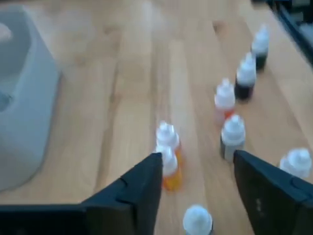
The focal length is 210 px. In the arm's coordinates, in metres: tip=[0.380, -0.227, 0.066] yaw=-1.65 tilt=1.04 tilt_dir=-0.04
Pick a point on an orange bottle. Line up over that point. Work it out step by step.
Orange bottle: pixel (169, 167)
Going straight down, the gripper lands at: (196, 203)
Error right in the image ~ -0.018 m
Error up in the image ~ 0.014 m
Image right, in the arm's axes = (cos(yaw), sin(yaw)) = (cos(-1.65), sin(-1.65)) = (-0.079, -0.997)
Image up, in the arm's axes = (-sin(yaw), cos(yaw)) = (0.997, -0.079)
Move = error right * image right + error up * image up = -0.018 * (-0.079, -0.997) + 0.014 * (0.997, -0.079) = (0.015, 0.017) m
New position = tip + move = (0.380, -0.227) + (0.015, 0.017) = (0.395, -0.210) m
Length of the move = sqrt(0.015**2 + 0.017**2) = 0.023 m
Already lined up (within 0.02 m)? 0.023 >= 0.02, so no
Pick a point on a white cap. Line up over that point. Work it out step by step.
White cap: pixel (196, 219)
Going straight down, the gripper lands at: (196, 203)
Error right in the image ~ -0.001 m
Error up in the image ~ -0.022 m
Image right, in the arm's axes = (cos(yaw), sin(yaw)) = (cos(-1.65), sin(-1.65)) = (-0.079, -0.997)
Image up, in the arm's axes = (-sin(yaw), cos(yaw)) = (0.997, -0.079)
Move = error right * image right + error up * image up = -0.001 * (-0.079, -0.997) + (-0.022) * (0.997, -0.079) = (-0.022, 0.003) m
New position = tip + move = (0.380, -0.227) + (-0.022, 0.003) = (0.358, -0.224) m
Length of the move = sqrt((-0.022)**2 + 0.003**2) = 0.022 m
Already lined up (within 0.02 m)? 0.022 >= 0.02, so no
